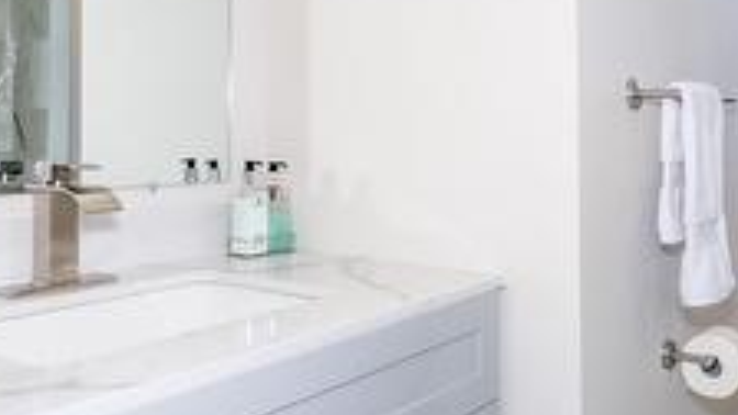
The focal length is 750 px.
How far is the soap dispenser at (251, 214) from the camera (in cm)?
146.5
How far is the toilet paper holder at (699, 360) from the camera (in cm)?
151.1
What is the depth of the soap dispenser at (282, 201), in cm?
152.6
